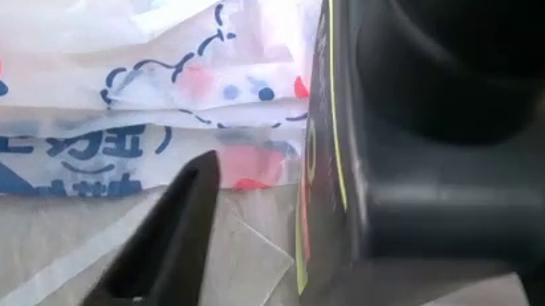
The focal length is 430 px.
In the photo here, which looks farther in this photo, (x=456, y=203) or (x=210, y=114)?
(x=210, y=114)

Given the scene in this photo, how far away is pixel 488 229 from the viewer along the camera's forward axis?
2.31 inches

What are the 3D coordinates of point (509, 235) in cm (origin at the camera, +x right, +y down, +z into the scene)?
(3.4, 1.2, 5.9)

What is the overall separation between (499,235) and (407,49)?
3.0 cm

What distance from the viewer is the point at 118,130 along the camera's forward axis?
6.56 inches

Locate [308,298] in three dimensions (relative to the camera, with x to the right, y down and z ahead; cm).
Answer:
(1.0, 4.2, 12.1)

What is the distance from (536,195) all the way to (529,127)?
1.1 cm

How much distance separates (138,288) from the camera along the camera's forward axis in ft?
0.288

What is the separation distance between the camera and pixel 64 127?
0.536 ft

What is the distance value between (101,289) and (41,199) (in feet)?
0.304

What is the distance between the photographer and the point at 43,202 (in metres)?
0.160

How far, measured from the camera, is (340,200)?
0.068 meters

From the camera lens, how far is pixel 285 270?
0.147m

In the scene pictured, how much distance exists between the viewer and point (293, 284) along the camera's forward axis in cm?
14.4

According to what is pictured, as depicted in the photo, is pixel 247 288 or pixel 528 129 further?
pixel 247 288

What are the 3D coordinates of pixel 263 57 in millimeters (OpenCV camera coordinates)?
(-3, -35, 165)

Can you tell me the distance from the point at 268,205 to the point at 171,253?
0.070 m

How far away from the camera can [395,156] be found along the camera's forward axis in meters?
0.062

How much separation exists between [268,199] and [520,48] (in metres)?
0.118

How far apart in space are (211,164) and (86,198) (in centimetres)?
6.4

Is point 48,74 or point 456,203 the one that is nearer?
point 456,203
